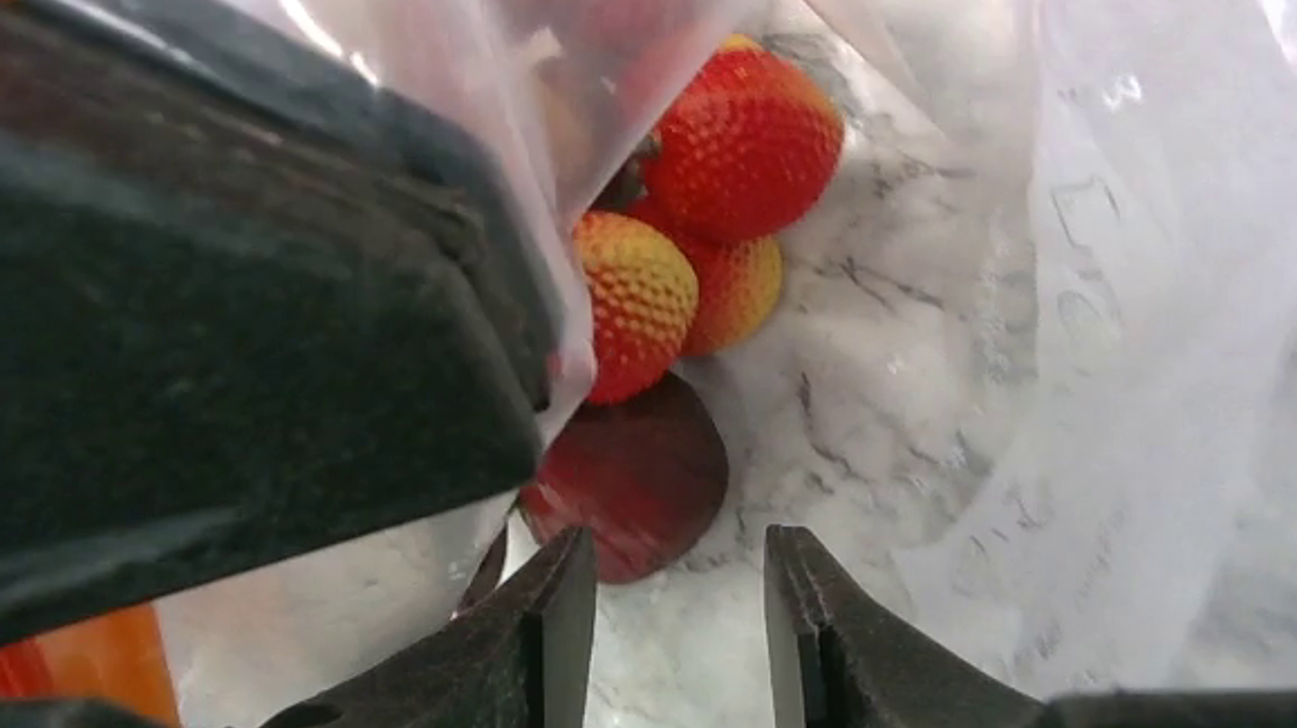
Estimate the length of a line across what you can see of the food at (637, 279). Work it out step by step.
Physical span ≈ 3.4 cm
Opposite edges: (631, 221), (648, 386)
Apparent span = √((648 - 631)² + (386 - 221)²) = 166 px
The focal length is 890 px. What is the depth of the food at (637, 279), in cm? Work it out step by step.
Depth = focal length × physical span / apparent span = 890 × 3.4 / 166 = 18.2 cm
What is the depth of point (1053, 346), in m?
0.175
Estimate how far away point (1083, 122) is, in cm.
17.6
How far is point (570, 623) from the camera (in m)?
0.124
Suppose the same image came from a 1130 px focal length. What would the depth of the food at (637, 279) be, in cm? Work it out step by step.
Depth = focal length × physical span / apparent span = 1130 × 3.4 / 166 = 23.1 cm
